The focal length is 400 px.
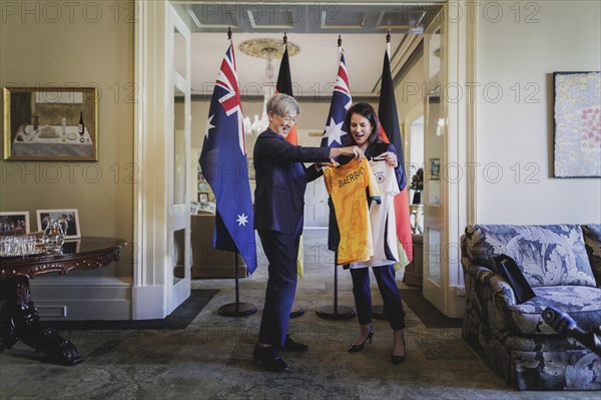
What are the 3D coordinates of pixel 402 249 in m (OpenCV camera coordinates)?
(0.80, 0.39, 3.12)

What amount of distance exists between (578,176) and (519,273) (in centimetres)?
148

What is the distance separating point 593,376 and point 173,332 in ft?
8.26

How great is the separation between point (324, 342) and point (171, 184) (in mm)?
1757

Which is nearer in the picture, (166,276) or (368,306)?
(368,306)

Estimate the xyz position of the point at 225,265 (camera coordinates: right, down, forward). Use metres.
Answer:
(-0.90, 0.78, 4.77)

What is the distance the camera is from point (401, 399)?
1.89 m

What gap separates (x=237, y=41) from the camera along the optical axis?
19.9 ft

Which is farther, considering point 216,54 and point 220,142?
point 216,54

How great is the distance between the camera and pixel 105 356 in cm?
239

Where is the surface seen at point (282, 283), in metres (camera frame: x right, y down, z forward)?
(-0.10, 0.46, 2.19)

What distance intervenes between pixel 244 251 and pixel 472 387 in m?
1.68

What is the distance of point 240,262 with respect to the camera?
4.73 m

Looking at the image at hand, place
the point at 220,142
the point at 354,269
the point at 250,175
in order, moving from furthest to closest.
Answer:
the point at 250,175 → the point at 220,142 → the point at 354,269

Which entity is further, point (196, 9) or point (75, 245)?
point (196, 9)

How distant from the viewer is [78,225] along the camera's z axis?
3041mm

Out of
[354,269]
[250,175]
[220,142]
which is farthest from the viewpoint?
[250,175]

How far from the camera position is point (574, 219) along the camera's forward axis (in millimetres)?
3094

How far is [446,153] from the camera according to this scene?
3137 mm

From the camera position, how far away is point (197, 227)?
4805 mm

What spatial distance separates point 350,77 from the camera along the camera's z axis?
777 centimetres

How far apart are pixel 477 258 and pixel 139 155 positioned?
2551mm

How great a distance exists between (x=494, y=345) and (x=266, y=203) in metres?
1.46
